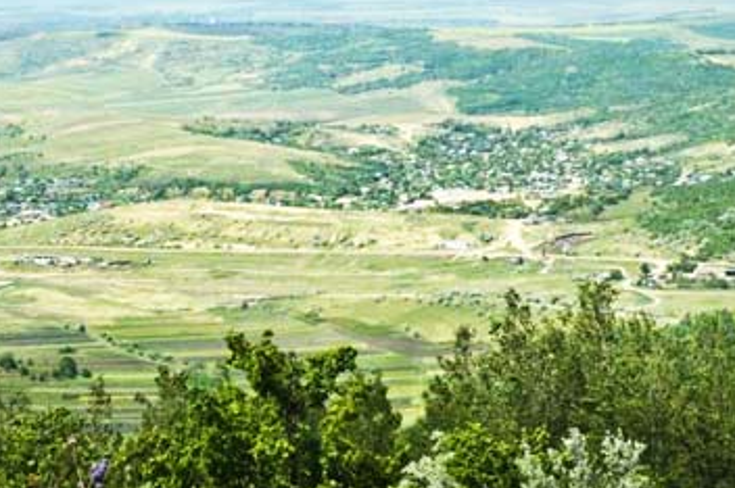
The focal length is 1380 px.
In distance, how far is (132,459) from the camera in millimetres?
28463

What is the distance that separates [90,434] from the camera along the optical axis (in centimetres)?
3603

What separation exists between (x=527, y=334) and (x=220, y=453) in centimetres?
2485

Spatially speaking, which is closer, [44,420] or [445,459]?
[445,459]

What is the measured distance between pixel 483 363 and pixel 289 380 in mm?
21330

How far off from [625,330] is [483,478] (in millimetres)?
31272

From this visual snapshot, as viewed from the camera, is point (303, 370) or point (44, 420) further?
point (44, 420)

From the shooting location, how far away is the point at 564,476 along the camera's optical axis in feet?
84.5

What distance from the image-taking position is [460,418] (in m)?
44.2

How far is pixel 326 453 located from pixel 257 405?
169cm

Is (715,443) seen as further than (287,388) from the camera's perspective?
Yes

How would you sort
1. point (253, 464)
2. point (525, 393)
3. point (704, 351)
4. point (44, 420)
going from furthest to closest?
point (704, 351) > point (525, 393) > point (44, 420) > point (253, 464)

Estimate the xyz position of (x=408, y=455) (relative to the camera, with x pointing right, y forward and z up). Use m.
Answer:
(0.94, 31.75, -4.90)

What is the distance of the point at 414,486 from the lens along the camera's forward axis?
28.1 metres

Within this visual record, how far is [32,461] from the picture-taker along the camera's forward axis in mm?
30522

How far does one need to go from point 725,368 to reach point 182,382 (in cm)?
2612

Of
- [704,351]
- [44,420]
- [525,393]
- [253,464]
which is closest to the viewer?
[253,464]

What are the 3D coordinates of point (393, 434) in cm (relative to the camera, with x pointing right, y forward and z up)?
(72, 3797, -528)

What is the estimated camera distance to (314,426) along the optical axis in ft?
92.2

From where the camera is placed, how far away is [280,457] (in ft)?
81.9

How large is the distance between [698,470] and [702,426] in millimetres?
1481

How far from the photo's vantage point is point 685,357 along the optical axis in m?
55.4

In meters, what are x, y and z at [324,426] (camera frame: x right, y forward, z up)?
(-0.84, 26.81, -3.57)
